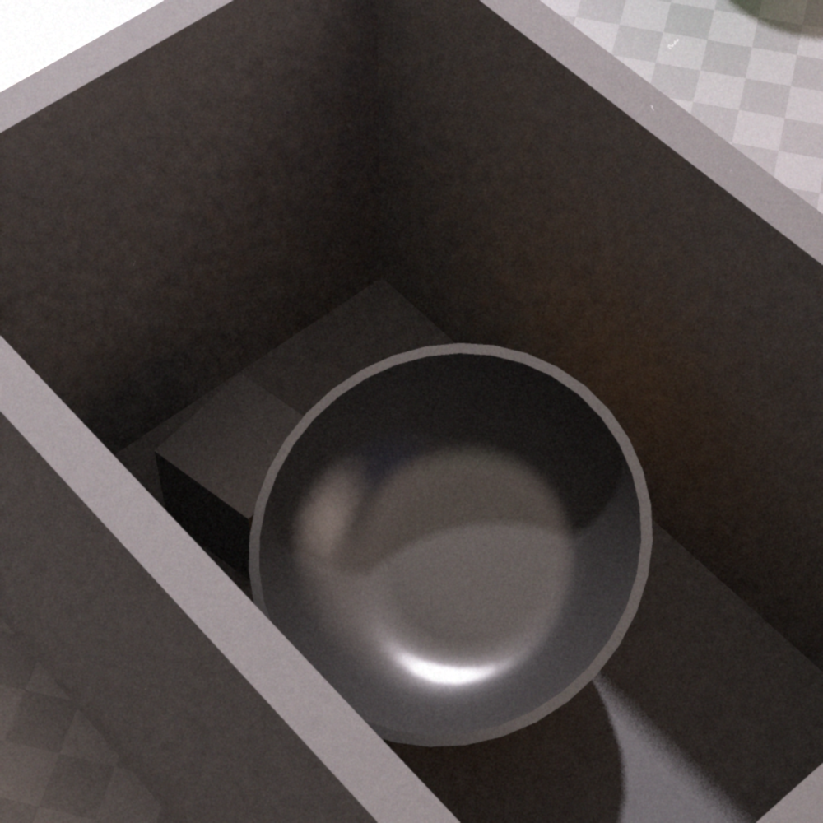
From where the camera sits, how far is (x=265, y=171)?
622 millimetres

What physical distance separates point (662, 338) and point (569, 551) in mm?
79

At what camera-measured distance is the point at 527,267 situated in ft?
2.05

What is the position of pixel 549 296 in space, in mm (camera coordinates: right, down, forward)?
(44, -37, 623)

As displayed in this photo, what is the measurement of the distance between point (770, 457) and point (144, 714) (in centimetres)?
19.7

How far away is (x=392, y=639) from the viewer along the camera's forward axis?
0.55m

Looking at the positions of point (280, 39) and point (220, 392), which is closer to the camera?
point (280, 39)

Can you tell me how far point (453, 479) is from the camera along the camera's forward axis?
1.837 ft

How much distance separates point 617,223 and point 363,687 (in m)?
0.15

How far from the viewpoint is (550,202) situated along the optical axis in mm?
590

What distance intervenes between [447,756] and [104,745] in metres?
0.11

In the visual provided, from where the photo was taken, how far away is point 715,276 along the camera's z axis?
1.775 ft

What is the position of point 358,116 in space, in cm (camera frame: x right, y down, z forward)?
(-1.8, -9.8, 63.8)

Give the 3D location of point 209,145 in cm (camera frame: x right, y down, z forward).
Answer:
(-6.2, -8.2, 59.4)

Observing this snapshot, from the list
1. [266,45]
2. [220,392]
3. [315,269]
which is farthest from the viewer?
[315,269]

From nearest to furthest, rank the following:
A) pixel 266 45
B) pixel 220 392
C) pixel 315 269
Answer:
1. pixel 266 45
2. pixel 220 392
3. pixel 315 269

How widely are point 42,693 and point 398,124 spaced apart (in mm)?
218

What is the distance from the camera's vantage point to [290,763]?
1.442 feet

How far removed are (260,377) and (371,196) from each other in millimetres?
76

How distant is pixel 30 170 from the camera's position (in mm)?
546

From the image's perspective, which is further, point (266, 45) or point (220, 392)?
point (220, 392)

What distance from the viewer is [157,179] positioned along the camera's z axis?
587 mm

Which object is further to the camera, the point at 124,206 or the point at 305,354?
the point at 305,354
